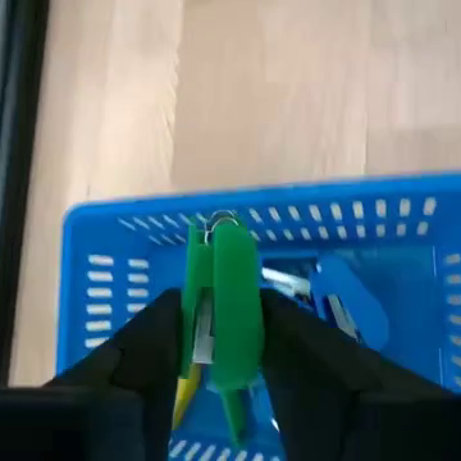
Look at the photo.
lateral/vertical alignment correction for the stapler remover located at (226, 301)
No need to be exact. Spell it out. zero millimetres right / ten millimetres up
